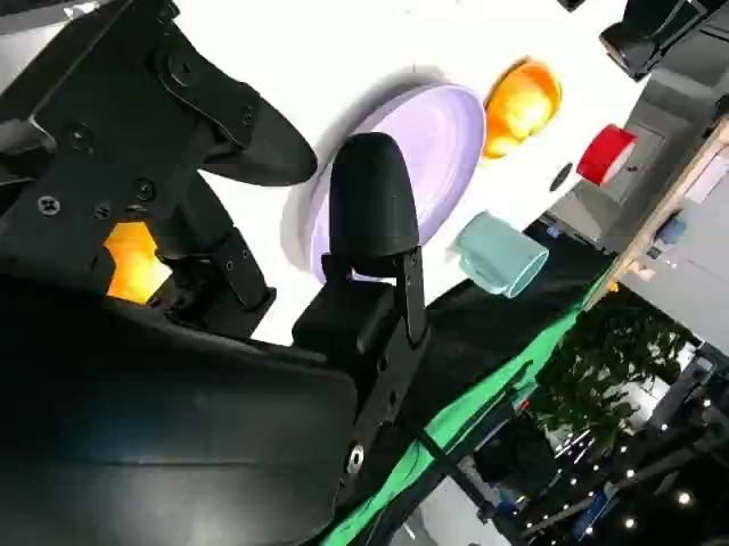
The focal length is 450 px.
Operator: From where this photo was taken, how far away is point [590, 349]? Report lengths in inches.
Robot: 144.2 in.
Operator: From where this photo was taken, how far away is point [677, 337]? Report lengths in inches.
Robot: 136.6 in.
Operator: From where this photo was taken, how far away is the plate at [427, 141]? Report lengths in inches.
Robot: 14.7 in.
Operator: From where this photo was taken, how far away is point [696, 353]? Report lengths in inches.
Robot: 160.3 in.
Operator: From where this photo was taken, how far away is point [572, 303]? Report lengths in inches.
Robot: 42.3 in.
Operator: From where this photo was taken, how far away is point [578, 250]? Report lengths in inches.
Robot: 45.2 in.
